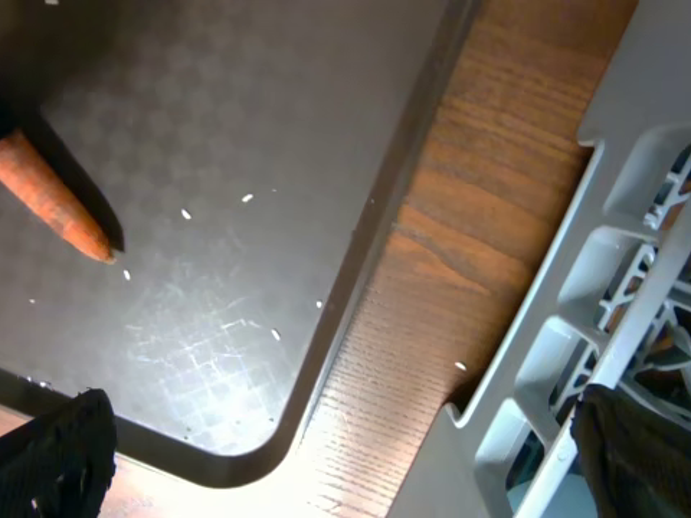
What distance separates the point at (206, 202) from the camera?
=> About 25.0 cm.
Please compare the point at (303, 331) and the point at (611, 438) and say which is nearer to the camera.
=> The point at (611, 438).
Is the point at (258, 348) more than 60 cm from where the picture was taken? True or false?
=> False.
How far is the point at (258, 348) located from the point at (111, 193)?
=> About 11.8 cm.
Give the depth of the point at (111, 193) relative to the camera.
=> About 25.2 cm.
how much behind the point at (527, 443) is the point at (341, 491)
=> About 8.1 cm.
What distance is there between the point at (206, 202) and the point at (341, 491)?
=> About 18.7 cm.
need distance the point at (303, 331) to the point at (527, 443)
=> About 12.3 cm.
